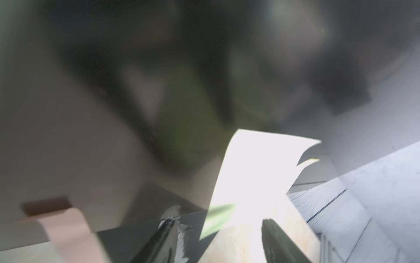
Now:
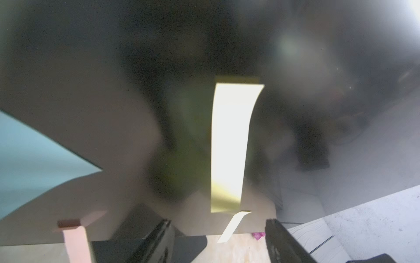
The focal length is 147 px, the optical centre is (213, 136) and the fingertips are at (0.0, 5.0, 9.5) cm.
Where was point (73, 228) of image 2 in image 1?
[57, 214]
